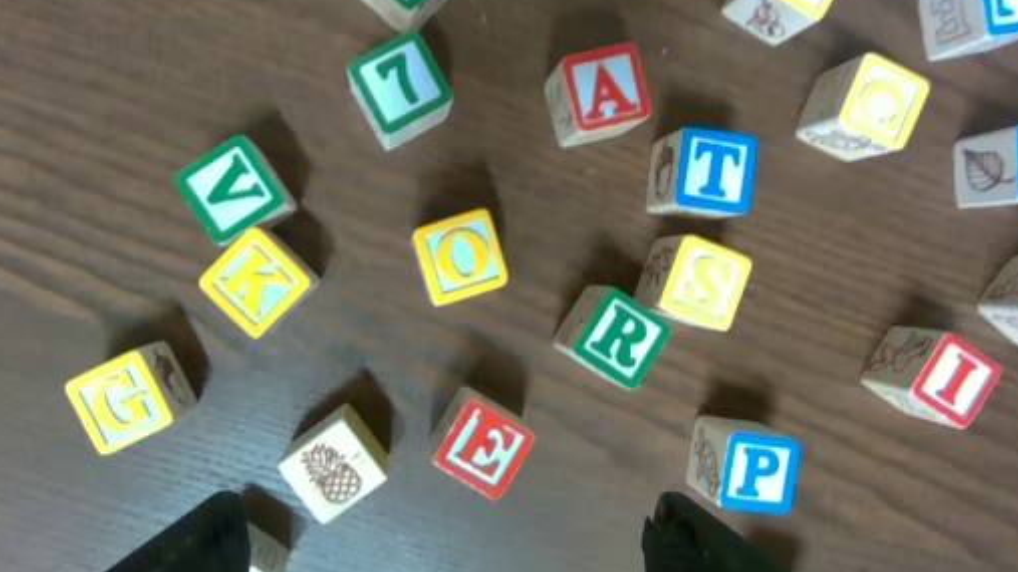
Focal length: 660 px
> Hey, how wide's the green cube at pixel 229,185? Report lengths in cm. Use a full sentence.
A grasp on the green cube at pixel 229,185 requires a jaw opening of about 3.2 cm.
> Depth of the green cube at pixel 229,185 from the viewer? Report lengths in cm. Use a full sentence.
The camera is separated from the green cube at pixel 229,185 by 23.4 cm.
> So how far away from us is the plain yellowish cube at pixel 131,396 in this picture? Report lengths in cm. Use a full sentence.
The camera sees the plain yellowish cube at pixel 131,396 at a depth of 23.5 cm.
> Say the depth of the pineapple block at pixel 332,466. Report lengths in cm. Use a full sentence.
In this image, the depth of the pineapple block at pixel 332,466 is roughly 24.1 cm.
